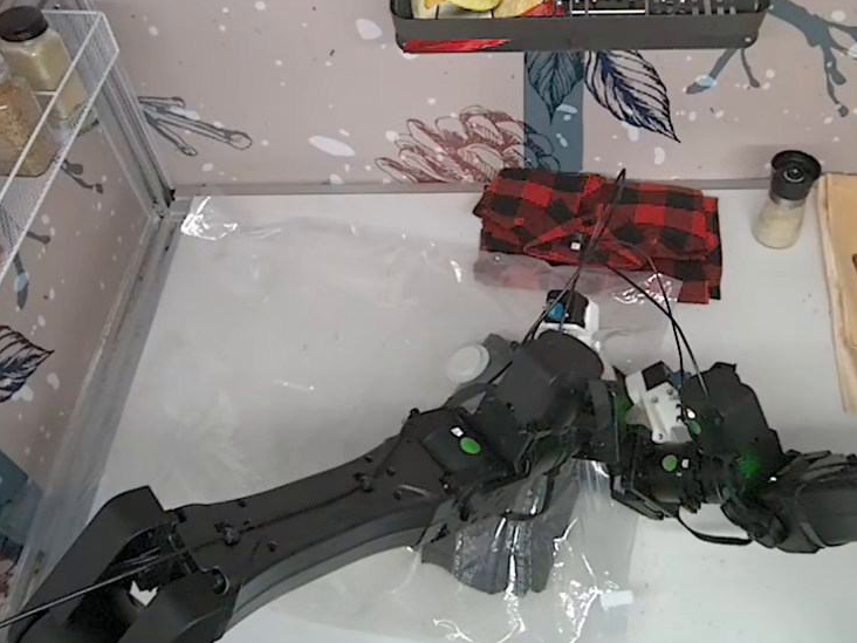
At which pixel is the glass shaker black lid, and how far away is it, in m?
(783, 217), 1.139 m
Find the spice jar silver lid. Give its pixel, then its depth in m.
(8, 121), 0.769 m
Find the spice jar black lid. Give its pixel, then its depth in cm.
(32, 50), 81.5 cm
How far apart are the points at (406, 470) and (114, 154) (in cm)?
84.2
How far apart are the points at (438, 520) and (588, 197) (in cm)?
69.2
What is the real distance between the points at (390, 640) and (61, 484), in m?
0.453
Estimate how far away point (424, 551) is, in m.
0.849
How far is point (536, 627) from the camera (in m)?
0.807
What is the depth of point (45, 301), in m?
1.017
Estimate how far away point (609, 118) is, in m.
1.218
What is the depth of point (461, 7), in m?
0.886
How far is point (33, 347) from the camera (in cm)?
98.7
